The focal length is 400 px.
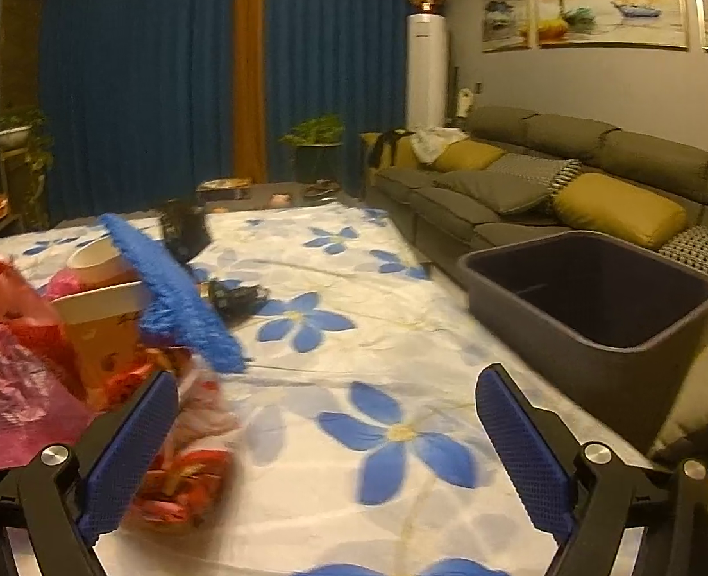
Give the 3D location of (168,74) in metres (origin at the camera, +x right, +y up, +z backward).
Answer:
(-1.495, 1.745, -2.648)

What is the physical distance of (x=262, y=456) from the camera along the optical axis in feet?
0.73

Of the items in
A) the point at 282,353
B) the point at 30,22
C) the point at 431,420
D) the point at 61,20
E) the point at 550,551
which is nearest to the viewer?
the point at 550,551

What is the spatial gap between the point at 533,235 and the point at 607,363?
1.45 m

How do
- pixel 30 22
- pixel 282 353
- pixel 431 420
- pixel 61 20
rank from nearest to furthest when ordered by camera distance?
pixel 431 420 < pixel 282 353 < pixel 30 22 < pixel 61 20

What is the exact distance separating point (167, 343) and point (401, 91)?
366.0 centimetres

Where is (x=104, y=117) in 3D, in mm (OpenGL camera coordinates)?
(-2060, 1406, -2592)

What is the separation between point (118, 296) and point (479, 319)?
12.27 inches

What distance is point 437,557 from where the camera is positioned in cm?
16.4

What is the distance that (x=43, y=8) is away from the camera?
6.386 ft

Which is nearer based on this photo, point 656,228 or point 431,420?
point 431,420

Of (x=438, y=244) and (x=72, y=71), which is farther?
(x=72, y=71)

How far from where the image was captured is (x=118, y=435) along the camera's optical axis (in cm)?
7.1

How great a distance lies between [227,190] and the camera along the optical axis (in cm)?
176.9

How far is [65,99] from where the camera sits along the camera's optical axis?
2.39 meters

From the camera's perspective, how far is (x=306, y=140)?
4.843ft

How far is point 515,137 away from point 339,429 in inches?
102.25

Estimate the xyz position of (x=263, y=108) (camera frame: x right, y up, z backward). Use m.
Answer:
(-0.749, 1.505, -3.038)

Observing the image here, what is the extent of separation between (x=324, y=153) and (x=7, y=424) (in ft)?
4.55

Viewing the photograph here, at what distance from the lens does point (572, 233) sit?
0.46 metres

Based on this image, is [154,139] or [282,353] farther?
[154,139]

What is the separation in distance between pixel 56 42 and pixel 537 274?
12.421 ft

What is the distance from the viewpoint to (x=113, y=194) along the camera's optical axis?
2882mm
